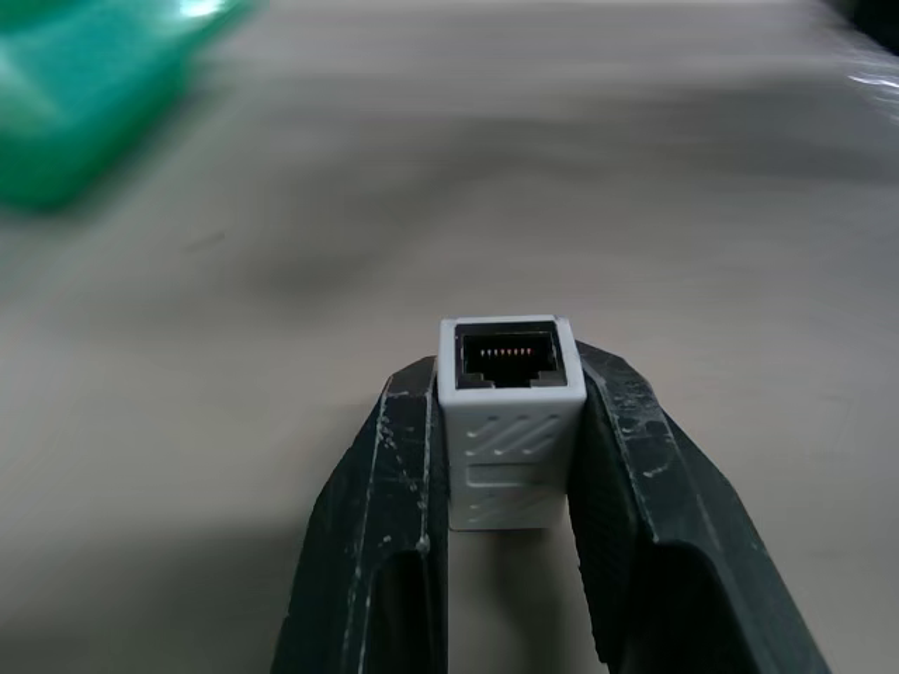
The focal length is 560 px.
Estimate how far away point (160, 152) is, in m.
0.19
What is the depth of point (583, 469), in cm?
7.8
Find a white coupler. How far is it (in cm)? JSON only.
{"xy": [506, 423], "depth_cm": 7.9}
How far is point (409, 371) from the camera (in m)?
0.08
